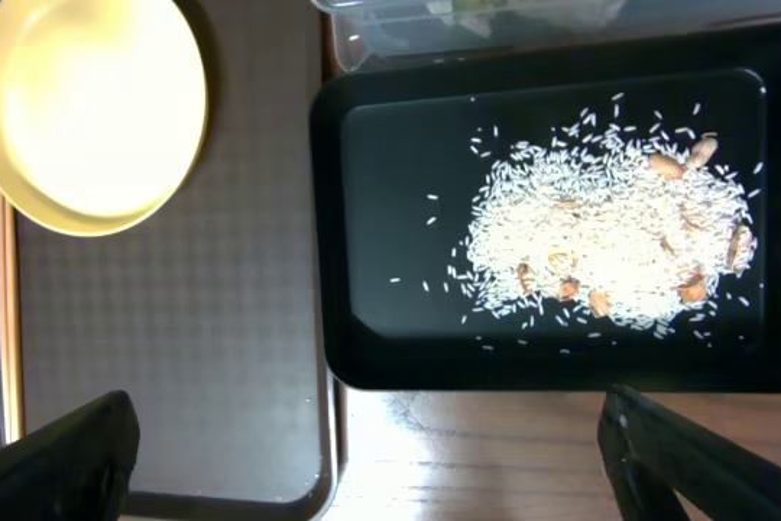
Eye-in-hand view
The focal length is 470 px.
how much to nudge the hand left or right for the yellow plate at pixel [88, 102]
Left by 19.6 centimetres

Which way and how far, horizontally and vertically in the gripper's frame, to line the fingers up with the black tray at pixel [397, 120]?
Right by 2.3 centimetres, up by 2.6 centimetres

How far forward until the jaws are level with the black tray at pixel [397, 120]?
24.0 centimetres

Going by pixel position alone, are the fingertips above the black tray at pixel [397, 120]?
No

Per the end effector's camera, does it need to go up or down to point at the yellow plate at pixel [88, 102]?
Up

